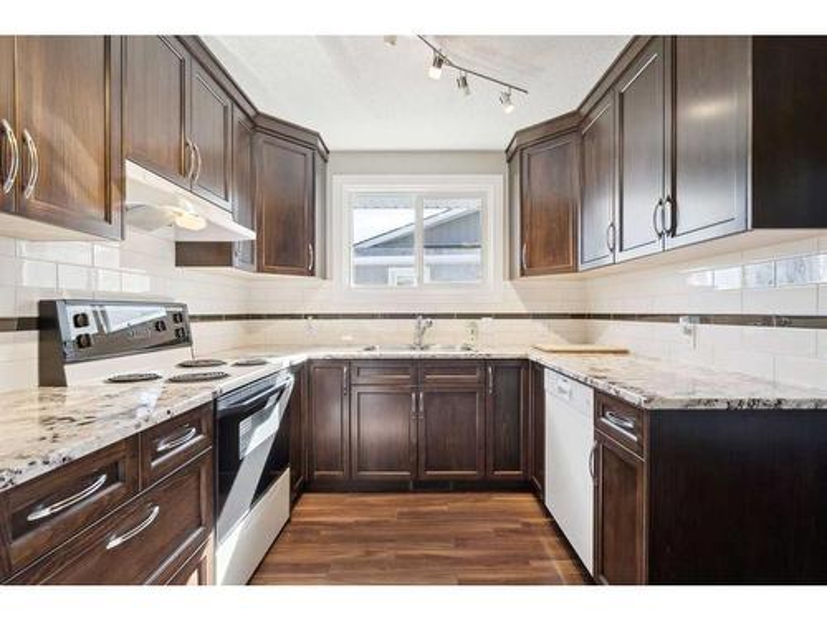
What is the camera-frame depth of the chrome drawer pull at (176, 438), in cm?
124.0
